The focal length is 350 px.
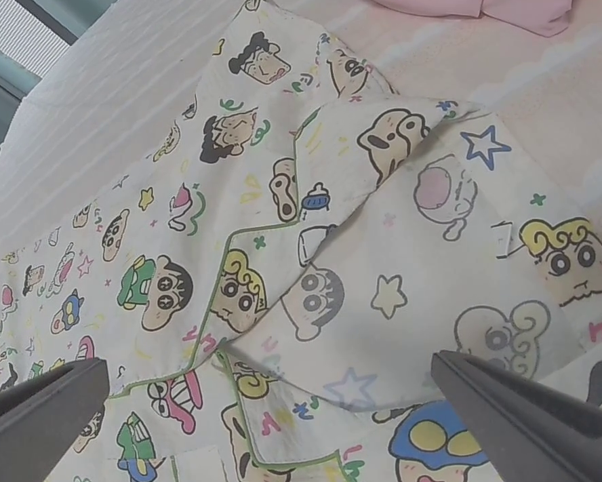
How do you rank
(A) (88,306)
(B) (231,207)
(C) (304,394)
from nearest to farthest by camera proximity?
1. (C) (304,394)
2. (B) (231,207)
3. (A) (88,306)

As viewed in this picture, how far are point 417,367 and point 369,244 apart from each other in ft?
0.225

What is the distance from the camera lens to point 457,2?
20.4 centimetres

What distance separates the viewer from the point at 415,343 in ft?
0.537

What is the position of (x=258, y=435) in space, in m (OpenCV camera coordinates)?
(-0.019, 0.099, 0.167)

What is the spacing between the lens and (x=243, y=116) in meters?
0.271

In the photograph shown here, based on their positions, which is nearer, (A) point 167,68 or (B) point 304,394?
(B) point 304,394

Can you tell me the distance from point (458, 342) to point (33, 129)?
1.046 meters

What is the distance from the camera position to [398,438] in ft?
0.450

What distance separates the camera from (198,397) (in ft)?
0.668

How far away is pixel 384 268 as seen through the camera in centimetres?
18.4

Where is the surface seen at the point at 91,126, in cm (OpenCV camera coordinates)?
(-34.2, -18.1, 49.0)

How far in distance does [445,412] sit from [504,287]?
0.061m

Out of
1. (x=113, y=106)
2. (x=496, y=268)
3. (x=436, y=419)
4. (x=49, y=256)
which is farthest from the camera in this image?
(x=113, y=106)

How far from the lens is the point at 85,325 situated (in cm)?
29.2

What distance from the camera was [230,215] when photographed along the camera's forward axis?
0.248m

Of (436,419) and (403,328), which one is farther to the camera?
(403,328)

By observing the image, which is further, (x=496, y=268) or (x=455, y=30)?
(x=455, y=30)

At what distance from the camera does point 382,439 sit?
0.142 m

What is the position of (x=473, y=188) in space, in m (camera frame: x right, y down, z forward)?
(0.091, -0.025, 0.174)

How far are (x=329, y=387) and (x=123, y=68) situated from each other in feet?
2.036

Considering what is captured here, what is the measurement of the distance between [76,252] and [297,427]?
322mm

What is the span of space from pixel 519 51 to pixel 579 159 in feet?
0.279
